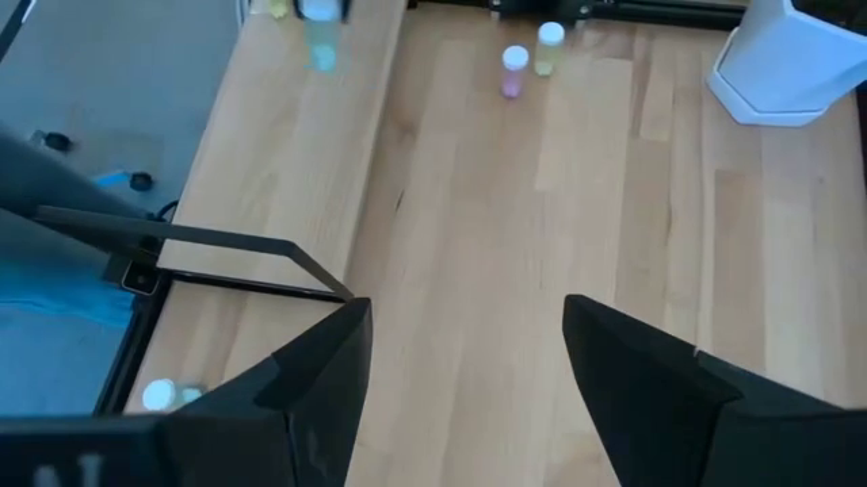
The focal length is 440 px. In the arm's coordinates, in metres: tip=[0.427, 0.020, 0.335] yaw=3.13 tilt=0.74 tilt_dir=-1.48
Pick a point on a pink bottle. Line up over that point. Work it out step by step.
Pink bottle: pixel (516, 56)
Where the gripper would land: (476, 385)
Offset right in the image ≈ 0.056 m
Offset up in the image ≈ 0.335 m
Image right, in the arm's axes = (cos(yaw), sin(yaw)) = (cos(3.13), sin(3.13)) = (-1.000, 0.012)
Image up, in the arm's axes = (-sin(yaw), cos(yaw)) = (-0.012, -1.000)
Move = offset right * image right + offset up * image up = 0.056 * (-1.000, 0.012) + 0.335 * (-0.012, -1.000) = (-0.060, -0.334) m
Goal = tip + move = (0.427, 0.020) + (-0.060, -0.334) = (0.367, -0.314) m
Distance to move = sqrt((-0.060)^2 + (-0.334)^2) = 0.339 m
Lined up before the move (within 0.02 m)? 0.339 >= 0.02, so no
